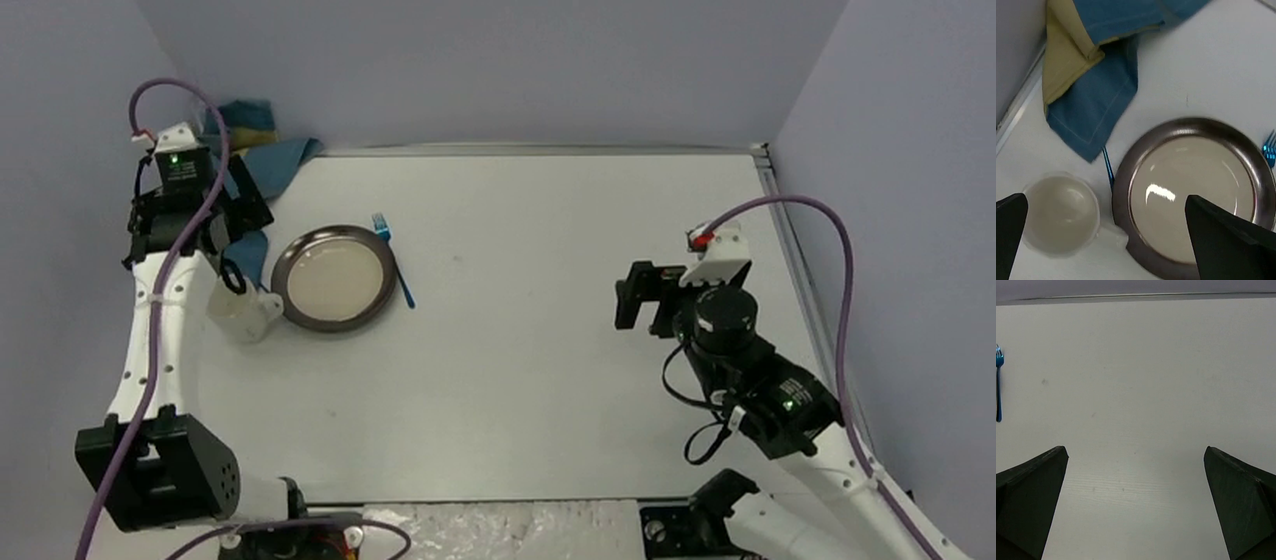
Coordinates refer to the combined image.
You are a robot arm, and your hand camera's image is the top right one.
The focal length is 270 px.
How far left/right must the TCP travel to sit in line with the cup near (x=1060, y=213) (mm)?

53 millimeters to the left, approximately.

How far in the gripper's pointing direction does the thin blue utensil handle near (x=1108, y=164) lie beyond the fingertips (mm)?

That'd be 166 millimeters.

How far forward, along the gripper's axis, is the cup near (x=1060, y=213) from the tips of the jaws (mm)?

Around 61 millimeters to go.

